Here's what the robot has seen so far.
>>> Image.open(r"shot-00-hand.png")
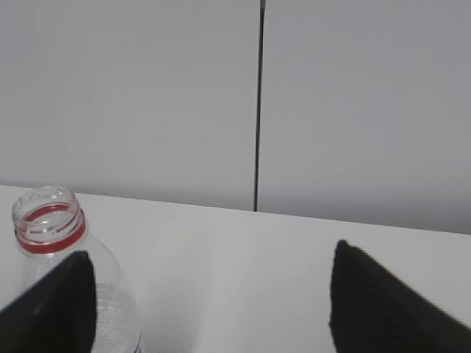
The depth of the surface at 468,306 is 44.4 centimetres.
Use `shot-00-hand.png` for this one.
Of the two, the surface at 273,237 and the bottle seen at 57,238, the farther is the surface at 273,237.
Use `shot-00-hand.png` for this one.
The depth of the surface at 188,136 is 53.0 centimetres.
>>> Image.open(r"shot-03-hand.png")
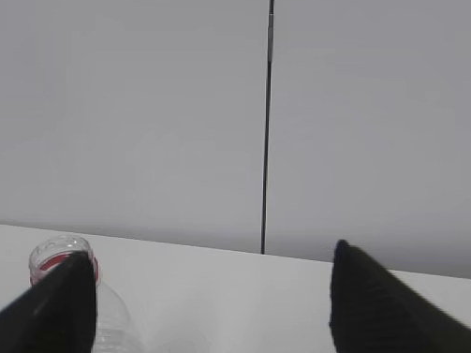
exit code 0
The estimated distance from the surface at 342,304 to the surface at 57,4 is 44.7 centimetres.
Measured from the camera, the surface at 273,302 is 49.5 centimetres away.
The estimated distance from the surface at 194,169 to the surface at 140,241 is 13.0 centimetres.
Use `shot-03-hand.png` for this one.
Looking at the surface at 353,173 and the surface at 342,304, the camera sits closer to the surface at 342,304.
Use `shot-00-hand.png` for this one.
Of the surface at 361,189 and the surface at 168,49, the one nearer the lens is the surface at 168,49.
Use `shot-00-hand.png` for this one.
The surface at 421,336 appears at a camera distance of 7.9 centimetres.
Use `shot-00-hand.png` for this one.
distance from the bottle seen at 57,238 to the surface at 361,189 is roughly 40.5 centimetres
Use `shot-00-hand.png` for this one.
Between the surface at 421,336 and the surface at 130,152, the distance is 50.5 centimetres.
